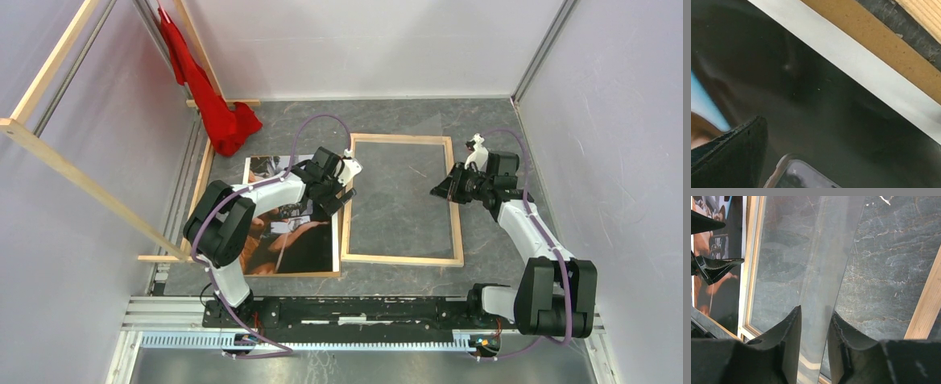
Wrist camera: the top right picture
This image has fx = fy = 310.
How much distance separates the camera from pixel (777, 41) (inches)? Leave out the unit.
6.2
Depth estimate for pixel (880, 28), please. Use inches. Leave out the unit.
5.5
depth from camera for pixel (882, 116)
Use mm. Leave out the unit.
157
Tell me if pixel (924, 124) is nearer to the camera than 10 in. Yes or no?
yes
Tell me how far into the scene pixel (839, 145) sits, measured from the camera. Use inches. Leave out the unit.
6.7
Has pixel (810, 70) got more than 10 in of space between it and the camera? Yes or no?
no
